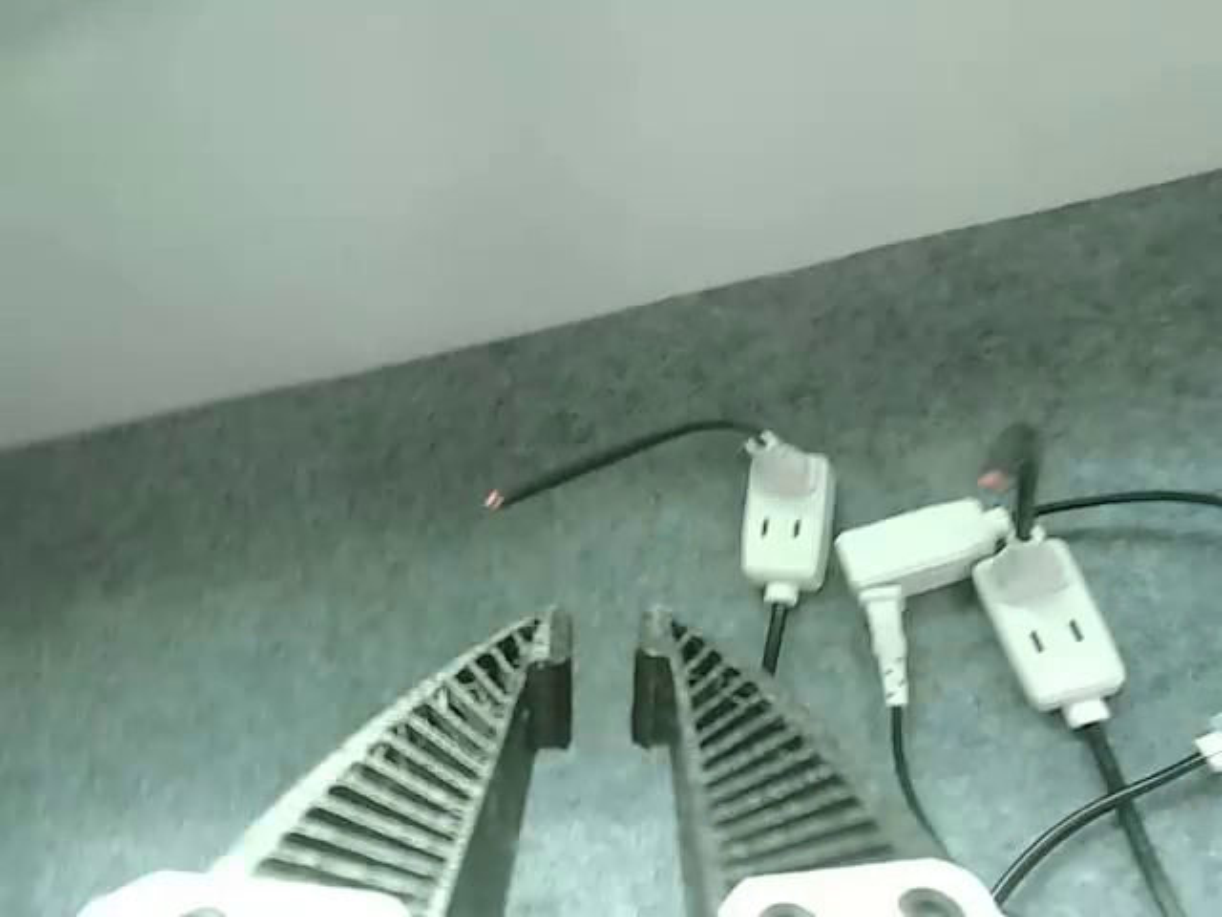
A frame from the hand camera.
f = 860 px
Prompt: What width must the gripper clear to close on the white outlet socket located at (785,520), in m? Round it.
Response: 0.03 metres

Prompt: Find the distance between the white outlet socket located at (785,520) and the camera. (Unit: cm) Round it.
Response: 31 centimetres

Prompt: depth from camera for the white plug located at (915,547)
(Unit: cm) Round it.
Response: 28 centimetres

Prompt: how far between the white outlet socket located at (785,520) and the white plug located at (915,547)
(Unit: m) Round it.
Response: 0.05 metres

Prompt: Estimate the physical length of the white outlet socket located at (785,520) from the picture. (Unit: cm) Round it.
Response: 6 centimetres

